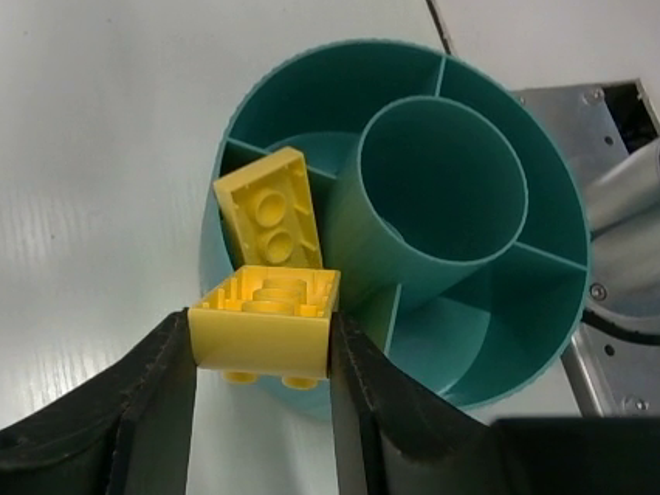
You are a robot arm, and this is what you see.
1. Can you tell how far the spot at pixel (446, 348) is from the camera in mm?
284mm
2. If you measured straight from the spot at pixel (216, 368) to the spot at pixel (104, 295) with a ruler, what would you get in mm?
152mm
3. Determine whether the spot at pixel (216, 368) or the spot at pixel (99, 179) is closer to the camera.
the spot at pixel (216, 368)
